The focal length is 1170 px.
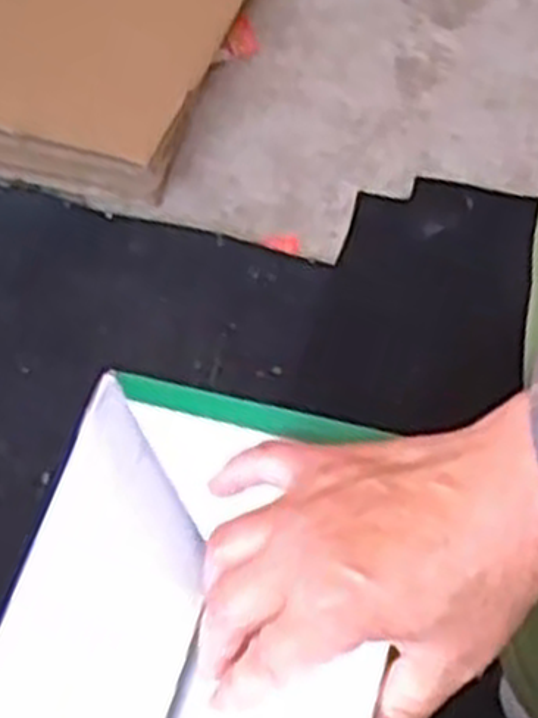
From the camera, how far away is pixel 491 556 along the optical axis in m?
0.378

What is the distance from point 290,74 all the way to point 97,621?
26.34 inches

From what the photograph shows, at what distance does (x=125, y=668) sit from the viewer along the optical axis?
1.506ft

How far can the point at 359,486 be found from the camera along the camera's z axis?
1.323ft

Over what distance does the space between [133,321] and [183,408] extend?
443 millimetres

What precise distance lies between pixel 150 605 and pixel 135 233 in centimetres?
53.6

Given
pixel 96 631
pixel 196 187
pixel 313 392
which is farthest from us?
pixel 196 187

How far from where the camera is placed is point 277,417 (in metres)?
0.469

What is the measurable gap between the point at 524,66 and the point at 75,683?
2.462 feet

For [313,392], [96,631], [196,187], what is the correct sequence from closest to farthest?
[96,631] < [313,392] < [196,187]

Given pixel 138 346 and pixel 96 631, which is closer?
pixel 96 631

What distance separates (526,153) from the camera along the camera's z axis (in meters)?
0.976

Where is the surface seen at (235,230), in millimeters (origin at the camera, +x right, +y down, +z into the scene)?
(-27, -106, 962)

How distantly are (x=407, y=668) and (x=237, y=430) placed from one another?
11.6 centimetres

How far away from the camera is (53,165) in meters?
0.944

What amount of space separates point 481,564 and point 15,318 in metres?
0.614

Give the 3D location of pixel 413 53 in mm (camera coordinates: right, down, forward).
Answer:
(129, -271, 1029)

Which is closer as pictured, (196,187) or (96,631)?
(96,631)

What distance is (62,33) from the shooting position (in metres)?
0.991

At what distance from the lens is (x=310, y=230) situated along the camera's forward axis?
941mm

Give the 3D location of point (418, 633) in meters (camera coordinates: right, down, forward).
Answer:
(0.049, 0.089, 0.386)

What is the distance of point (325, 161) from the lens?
983mm
